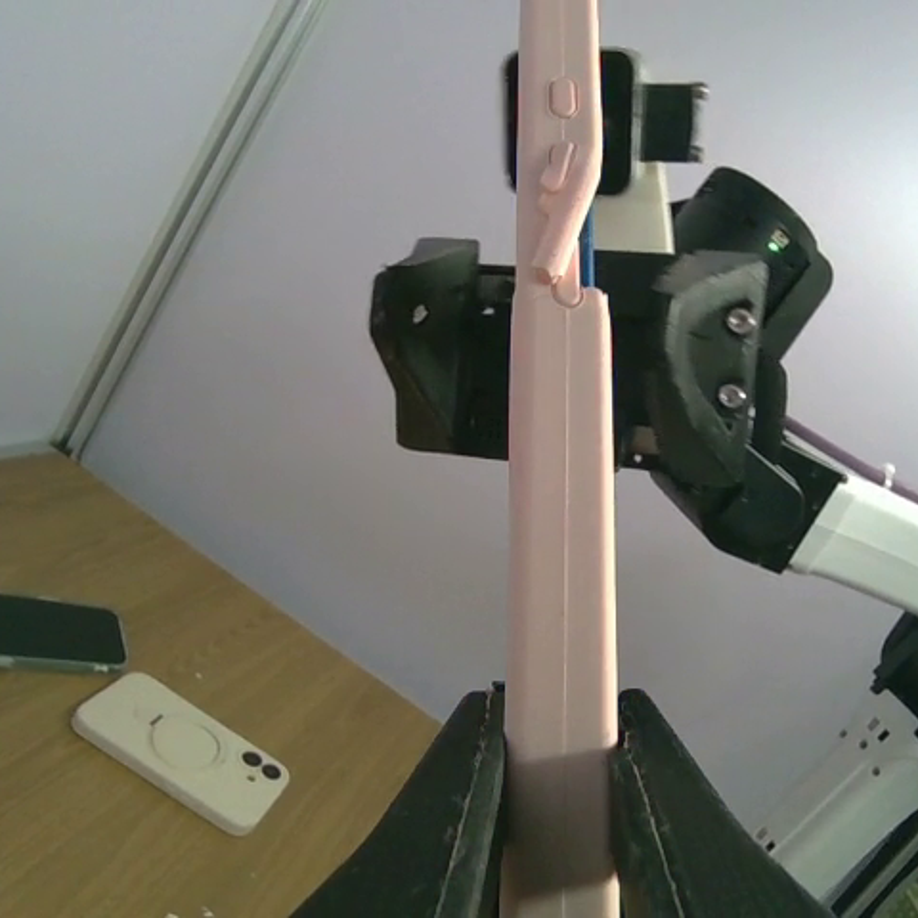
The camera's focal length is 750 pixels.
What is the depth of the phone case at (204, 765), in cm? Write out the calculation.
Actual span ≈ 14.9 cm
Opposite edges: (97, 694), (268, 807)
Span in pixels = √((268 − 97)² + (807 − 694)²) = 205 px
Depth = focal length × actual span / span in pixels = 750 × 14.9 / 205 = 54.5 cm
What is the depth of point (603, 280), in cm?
22.7
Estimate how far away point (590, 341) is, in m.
0.093
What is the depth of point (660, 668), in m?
0.812
